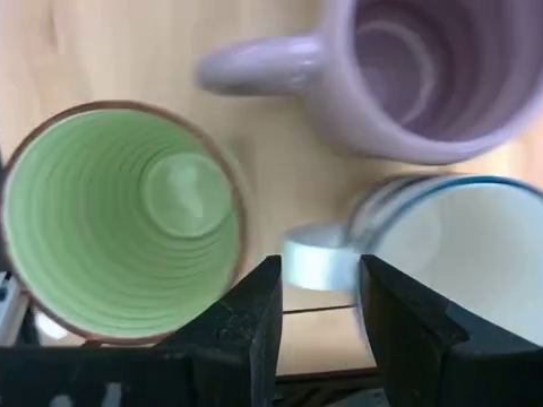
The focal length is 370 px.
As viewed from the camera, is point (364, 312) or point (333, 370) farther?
point (333, 370)

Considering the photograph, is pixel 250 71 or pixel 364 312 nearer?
pixel 364 312

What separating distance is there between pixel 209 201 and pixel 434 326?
0.601ft

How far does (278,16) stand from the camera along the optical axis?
21.4cm

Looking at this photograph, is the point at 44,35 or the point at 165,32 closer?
the point at 165,32

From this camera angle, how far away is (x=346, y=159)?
0.747 feet

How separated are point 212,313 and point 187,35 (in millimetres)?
192

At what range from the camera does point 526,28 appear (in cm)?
12.1

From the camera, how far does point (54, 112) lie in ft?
0.873

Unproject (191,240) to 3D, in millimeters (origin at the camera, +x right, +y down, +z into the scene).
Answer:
(-50, 23, 233)

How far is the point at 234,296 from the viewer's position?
0.253 feet

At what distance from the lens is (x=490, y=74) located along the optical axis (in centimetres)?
14.3

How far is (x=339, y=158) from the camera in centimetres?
22.8

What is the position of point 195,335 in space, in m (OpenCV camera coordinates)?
(-0.013, 0.022, 0.062)

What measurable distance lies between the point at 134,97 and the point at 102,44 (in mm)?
34

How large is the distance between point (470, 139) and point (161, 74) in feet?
0.570

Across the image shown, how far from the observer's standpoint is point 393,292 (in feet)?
0.260

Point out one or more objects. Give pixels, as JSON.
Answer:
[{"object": "green mug", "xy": [121, 218]}]
